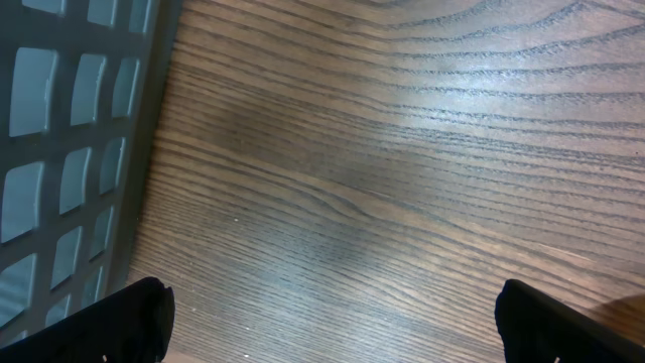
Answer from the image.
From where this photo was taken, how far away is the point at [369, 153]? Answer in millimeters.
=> I'd estimate 187mm.
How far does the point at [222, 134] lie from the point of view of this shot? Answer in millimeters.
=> Its depth is about 195mm.
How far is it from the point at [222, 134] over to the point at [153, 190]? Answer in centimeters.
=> My estimate is 6.1cm.
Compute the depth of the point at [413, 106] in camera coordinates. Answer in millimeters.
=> It's 178mm away.
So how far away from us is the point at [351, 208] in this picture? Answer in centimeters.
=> Somewhere near 19.7cm.
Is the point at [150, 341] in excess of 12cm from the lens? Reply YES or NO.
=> NO.
